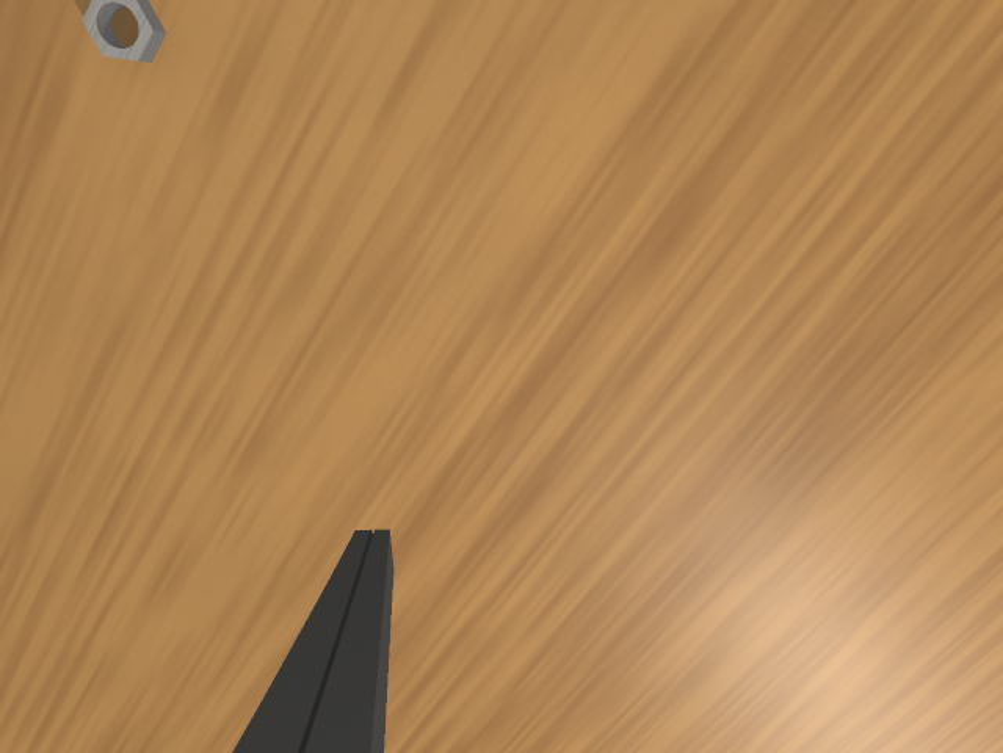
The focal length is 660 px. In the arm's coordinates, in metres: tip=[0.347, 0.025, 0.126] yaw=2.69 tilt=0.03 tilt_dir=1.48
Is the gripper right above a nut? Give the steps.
Nut: at (105, 33)
Going straight down, the gripper lands at: (418, 369)
Offset right in the picture ~ -0.062 m
Offset up in the picture ~ 0.083 m
Picture right, in the arm's axes = (cos(yaw), sin(yaw)) = (cos(2.69), sin(2.69)) = (-0.900, 0.436)
Picture up, in the arm's axes = (-sin(yaw), cos(yaw)) = (-0.436, -0.900)
Move = offset right * picture right + offset up * picture up = -0.062 * (-0.900, 0.436) + 0.083 * (-0.436, -0.900) = (0.020, -0.102) m
Target = tip + move = (0.347, 0.025) + (0.020, -0.102) = (0.367, -0.077) m
Distance to move = sqrt(0.020**2 + (-0.102)**2) = 0.104 m
Lined up (within 0.02 m)? 0.104 >= 0.02, so no
